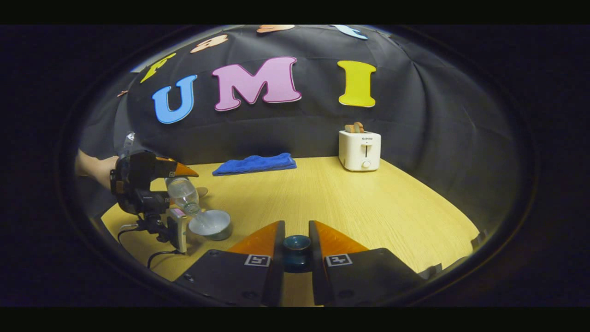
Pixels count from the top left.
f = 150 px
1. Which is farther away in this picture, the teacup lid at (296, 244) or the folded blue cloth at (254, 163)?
folded blue cloth
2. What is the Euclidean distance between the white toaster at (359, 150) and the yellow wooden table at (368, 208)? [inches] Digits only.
9.3
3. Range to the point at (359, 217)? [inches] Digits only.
11.1
